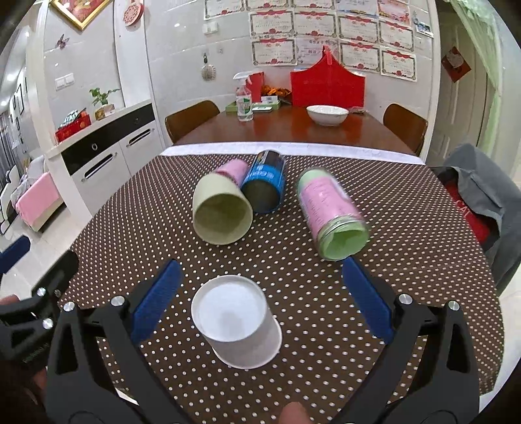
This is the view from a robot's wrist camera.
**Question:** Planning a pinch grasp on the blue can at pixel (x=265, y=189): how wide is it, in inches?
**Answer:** 2.6 in

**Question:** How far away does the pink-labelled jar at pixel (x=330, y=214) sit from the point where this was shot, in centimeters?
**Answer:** 22.3 cm

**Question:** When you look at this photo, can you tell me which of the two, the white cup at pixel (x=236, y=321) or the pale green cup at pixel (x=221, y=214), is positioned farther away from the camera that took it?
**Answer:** the pale green cup

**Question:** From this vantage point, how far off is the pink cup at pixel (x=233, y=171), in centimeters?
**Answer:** 32.9 cm

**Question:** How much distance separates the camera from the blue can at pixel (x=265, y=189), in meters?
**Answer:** 0.301 m

